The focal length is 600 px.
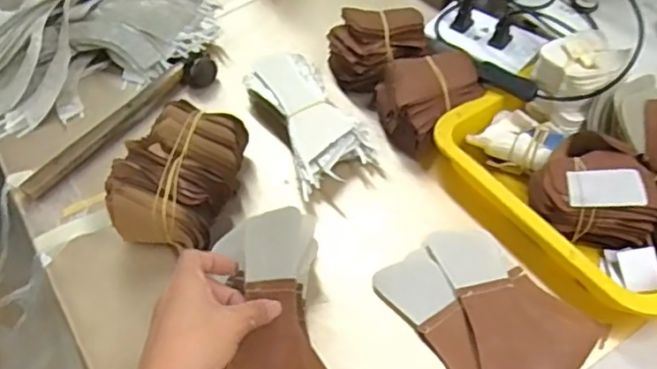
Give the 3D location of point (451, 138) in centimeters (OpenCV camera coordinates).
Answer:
(11.6, -4.4, 57.2)

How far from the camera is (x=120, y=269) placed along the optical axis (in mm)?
569

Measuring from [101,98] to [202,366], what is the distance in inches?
16.49

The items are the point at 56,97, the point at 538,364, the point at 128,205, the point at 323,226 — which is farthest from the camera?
the point at 56,97

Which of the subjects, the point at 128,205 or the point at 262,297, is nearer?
the point at 262,297

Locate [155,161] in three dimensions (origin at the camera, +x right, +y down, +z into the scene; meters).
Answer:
(-0.154, -0.021, 0.536)

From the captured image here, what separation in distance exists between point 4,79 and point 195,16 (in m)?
0.23

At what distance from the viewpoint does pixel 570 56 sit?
1.832 ft

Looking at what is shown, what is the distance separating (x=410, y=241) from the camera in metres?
0.56

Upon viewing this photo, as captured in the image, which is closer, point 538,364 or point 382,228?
point 538,364

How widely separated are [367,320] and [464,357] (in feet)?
0.27

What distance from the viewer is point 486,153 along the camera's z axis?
22.61 inches

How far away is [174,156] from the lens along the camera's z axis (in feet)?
1.77

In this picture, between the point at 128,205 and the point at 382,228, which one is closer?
the point at 128,205

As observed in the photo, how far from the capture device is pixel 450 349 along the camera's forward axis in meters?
0.47

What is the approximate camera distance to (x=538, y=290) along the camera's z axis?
0.50 m

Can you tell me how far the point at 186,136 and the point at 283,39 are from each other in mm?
258

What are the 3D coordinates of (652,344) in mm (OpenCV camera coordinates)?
(248, 123, 467)

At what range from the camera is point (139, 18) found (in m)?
0.71

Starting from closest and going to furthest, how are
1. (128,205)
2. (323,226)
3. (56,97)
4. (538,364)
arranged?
(538,364) < (128,205) < (323,226) < (56,97)

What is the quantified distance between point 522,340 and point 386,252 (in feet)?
0.46

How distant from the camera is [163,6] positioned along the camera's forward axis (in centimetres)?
71.2

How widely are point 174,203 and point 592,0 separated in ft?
1.66
